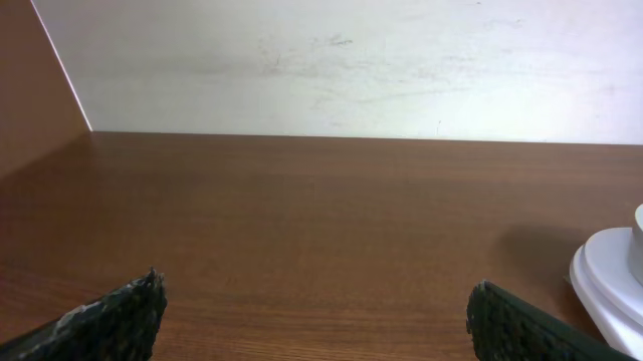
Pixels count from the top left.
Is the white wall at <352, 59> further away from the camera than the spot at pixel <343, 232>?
Yes.

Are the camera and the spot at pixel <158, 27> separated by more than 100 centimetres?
No.

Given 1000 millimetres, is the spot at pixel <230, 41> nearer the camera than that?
Yes.

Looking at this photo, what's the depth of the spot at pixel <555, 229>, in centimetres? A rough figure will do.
~38 centimetres.

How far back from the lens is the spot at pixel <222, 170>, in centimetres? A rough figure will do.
~52 centimetres.

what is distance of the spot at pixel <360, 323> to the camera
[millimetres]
~280 millimetres.

